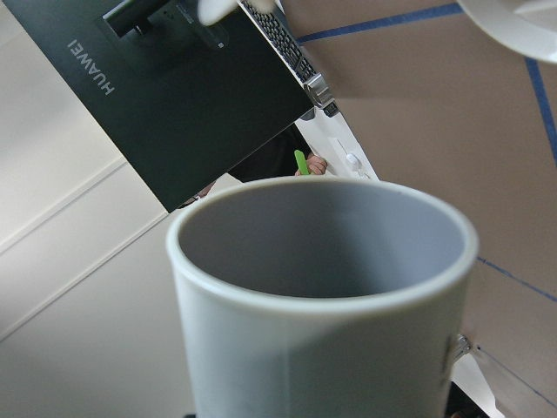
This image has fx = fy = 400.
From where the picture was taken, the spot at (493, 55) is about 350mm away.
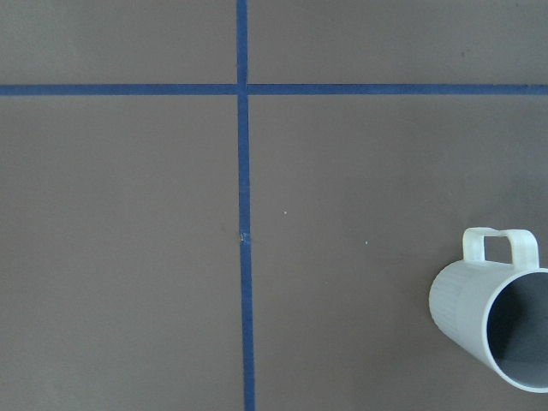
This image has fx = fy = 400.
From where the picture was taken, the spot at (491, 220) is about 367mm away.
